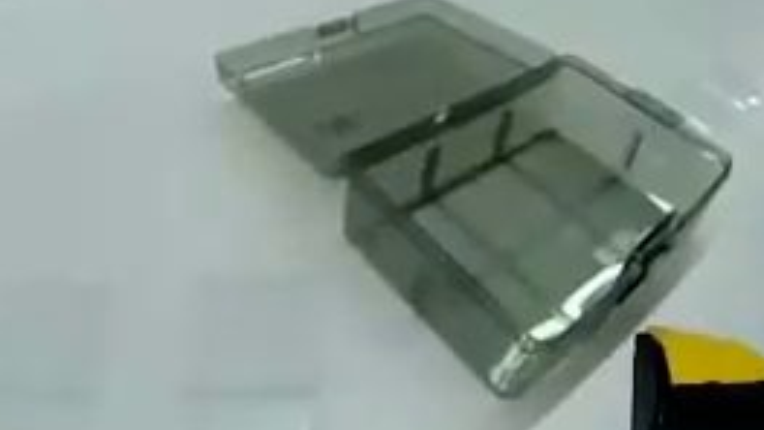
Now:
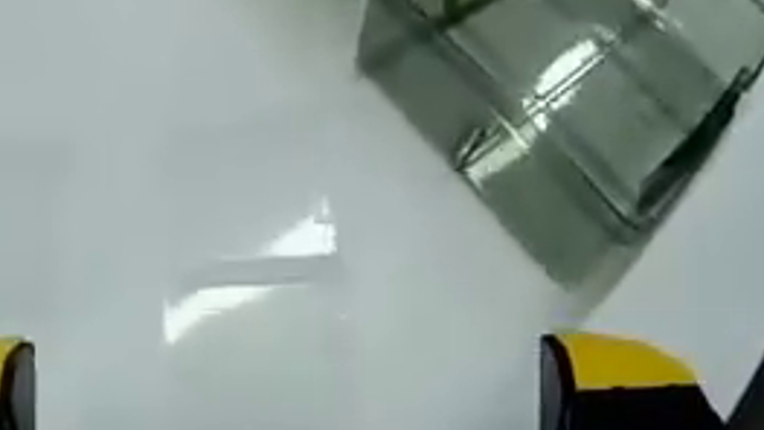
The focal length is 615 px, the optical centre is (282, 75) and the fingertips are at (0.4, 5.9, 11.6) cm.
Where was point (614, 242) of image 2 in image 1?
[560, 362]
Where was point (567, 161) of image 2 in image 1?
[519, 304]
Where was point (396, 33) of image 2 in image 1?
[370, 211]
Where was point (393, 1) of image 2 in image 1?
[366, 186]
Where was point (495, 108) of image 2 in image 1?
[447, 268]
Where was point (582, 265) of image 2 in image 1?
[527, 382]
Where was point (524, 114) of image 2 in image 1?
[484, 270]
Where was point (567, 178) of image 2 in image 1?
[518, 317]
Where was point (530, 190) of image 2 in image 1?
[483, 328]
